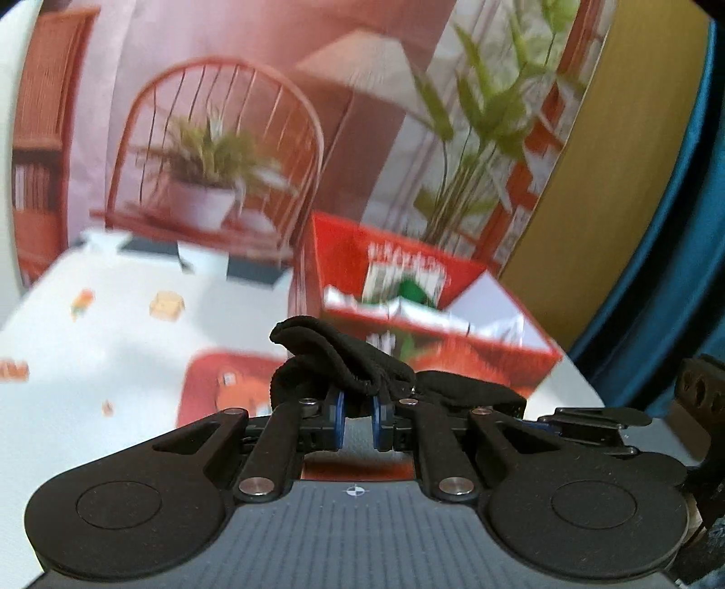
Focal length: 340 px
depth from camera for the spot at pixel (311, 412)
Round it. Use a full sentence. The spot at pixel (311, 412) appears at a camera distance of 4 in.
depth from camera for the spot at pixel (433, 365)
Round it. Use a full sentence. The spot at pixel (433, 365) appears at a camera distance of 12 in.
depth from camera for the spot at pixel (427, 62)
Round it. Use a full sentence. The spot at pixel (427, 62) appears at a camera distance of 19 in.
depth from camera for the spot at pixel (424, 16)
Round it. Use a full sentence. The spot at pixel (424, 16) appears at a camera distance of 17 in.
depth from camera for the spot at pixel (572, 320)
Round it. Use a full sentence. The spot at pixel (572, 320) appears at a camera distance of 29 in.
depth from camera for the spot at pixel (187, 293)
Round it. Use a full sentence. The spot at pixel (187, 293) appears at a camera distance of 16 in.
